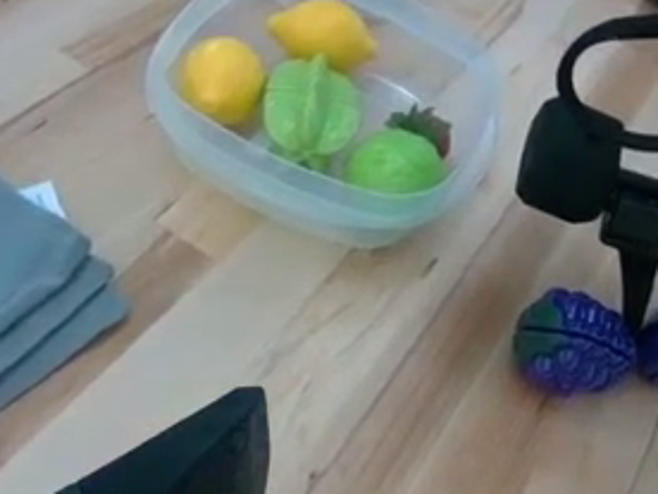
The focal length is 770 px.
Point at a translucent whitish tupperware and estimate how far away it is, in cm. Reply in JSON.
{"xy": [432, 72], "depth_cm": 50.2}
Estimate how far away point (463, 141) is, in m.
0.46
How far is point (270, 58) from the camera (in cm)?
44.9
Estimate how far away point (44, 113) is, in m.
0.39
